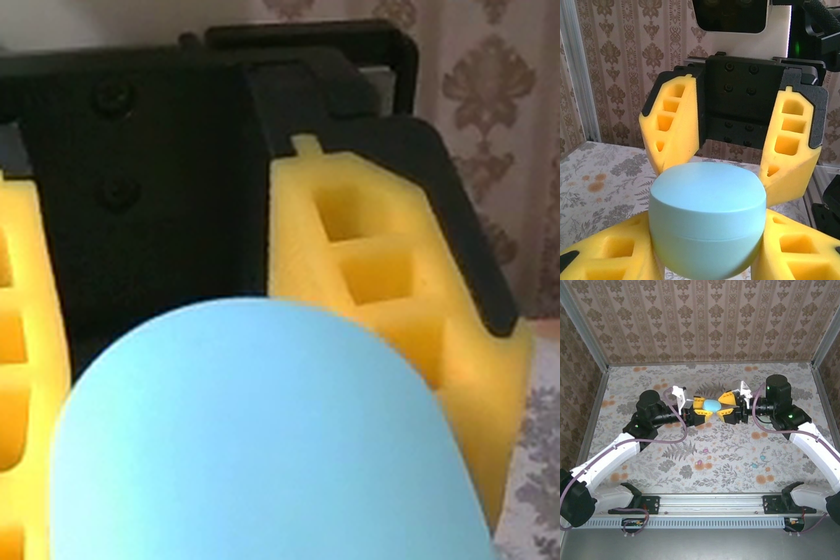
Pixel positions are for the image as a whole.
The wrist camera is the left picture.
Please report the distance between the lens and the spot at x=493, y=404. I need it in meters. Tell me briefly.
The estimated depth of the spot at x=493, y=404 from the camera is 0.118 m.

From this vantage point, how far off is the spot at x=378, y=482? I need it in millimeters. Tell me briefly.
The camera is separated from the spot at x=378, y=482 by 93 mm.

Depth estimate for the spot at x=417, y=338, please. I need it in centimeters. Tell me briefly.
The z-distance from the camera to the spot at x=417, y=338 is 12.6 cm.

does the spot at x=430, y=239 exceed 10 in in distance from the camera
no

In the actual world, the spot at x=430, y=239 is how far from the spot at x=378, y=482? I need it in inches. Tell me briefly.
The spot at x=430, y=239 and the spot at x=378, y=482 sit about 1.9 in from each other.

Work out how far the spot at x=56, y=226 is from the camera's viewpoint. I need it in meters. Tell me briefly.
The estimated depth of the spot at x=56, y=226 from the camera is 0.160 m.

